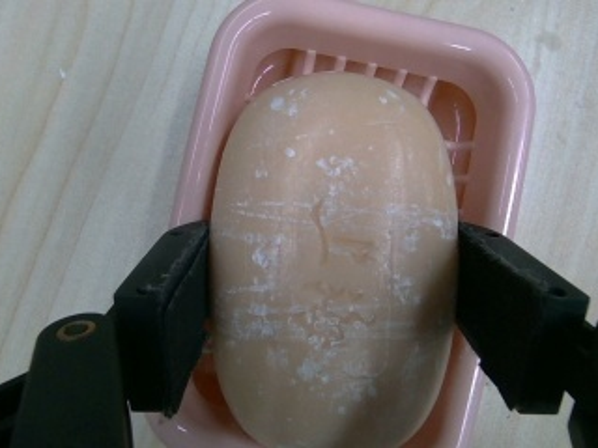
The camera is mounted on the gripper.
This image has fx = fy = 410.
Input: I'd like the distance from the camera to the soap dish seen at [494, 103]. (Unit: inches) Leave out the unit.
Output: 4
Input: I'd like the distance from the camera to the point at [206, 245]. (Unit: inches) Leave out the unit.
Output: 3
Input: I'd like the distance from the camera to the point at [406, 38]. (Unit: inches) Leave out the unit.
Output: 4
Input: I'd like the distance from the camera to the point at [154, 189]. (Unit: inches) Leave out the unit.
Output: 5
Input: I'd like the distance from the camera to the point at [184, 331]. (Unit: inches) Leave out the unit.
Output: 3
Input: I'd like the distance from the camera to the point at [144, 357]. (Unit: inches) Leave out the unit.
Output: 3
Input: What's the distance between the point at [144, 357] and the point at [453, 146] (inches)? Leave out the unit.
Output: 4
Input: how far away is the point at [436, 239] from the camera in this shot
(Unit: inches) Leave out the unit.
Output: 3
